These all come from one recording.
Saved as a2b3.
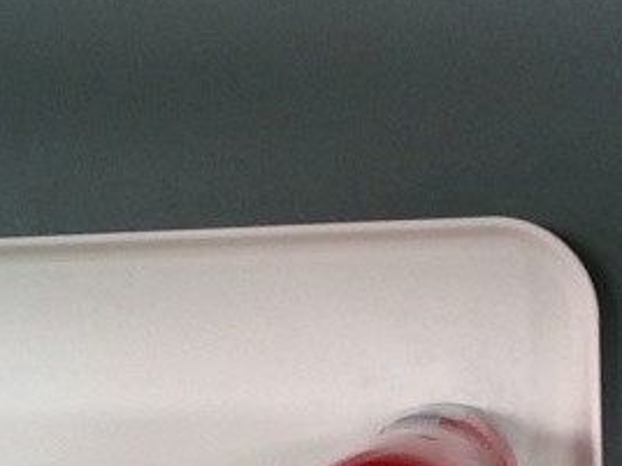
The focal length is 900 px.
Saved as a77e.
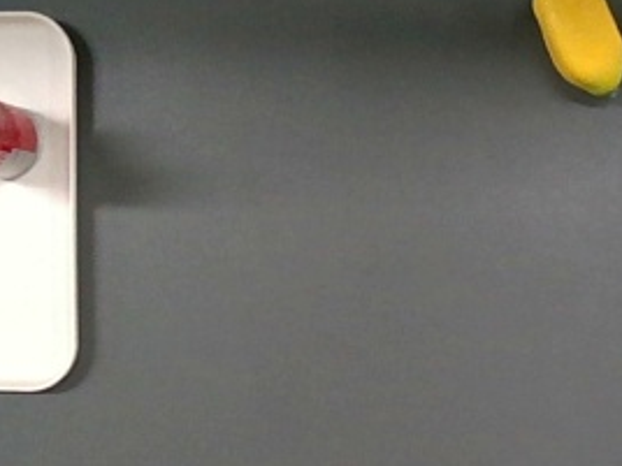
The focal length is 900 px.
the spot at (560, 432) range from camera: 595 millimeters
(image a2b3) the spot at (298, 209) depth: 325 millimeters
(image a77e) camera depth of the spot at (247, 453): 639 millimeters
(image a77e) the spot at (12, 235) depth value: 679 millimeters
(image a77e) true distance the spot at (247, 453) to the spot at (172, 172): 205 millimeters
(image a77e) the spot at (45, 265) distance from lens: 673 millimeters
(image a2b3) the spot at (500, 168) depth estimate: 306 millimeters
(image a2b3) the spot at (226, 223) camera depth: 332 millimeters
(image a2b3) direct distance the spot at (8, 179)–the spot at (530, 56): 198 millimeters
